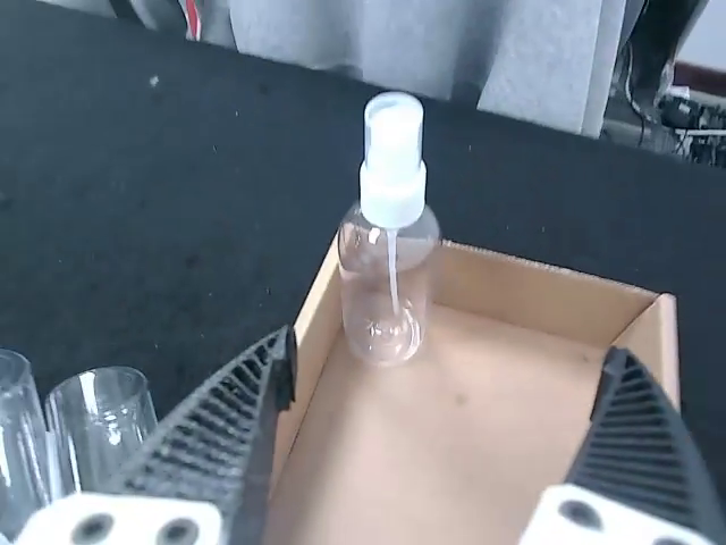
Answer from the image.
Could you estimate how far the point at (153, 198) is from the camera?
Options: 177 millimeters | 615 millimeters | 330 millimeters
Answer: 330 millimeters
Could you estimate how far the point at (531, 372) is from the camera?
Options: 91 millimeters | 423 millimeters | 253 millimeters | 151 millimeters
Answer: 253 millimeters
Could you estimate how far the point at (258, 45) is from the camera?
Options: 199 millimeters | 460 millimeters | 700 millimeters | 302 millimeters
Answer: 460 millimeters
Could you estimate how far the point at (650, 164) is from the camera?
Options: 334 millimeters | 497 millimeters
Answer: 334 millimeters
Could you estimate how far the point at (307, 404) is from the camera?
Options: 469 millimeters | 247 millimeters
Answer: 247 millimeters
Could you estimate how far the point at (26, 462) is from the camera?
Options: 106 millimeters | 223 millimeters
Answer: 223 millimeters
